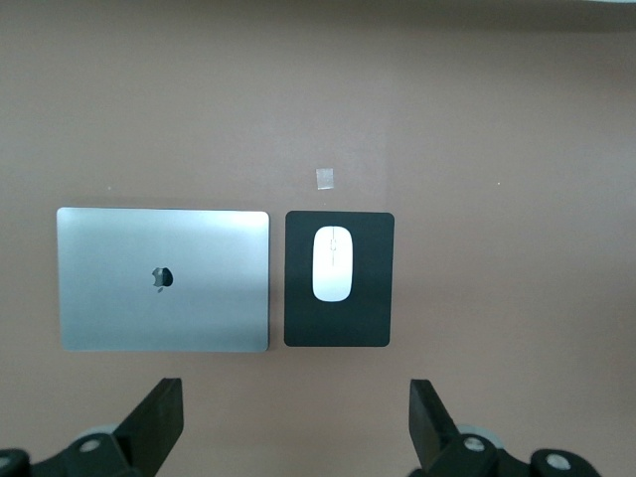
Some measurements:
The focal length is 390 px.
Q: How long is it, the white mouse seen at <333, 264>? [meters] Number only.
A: 0.113
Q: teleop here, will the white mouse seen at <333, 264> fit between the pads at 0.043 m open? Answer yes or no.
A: no
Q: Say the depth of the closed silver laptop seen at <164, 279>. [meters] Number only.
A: 0.561
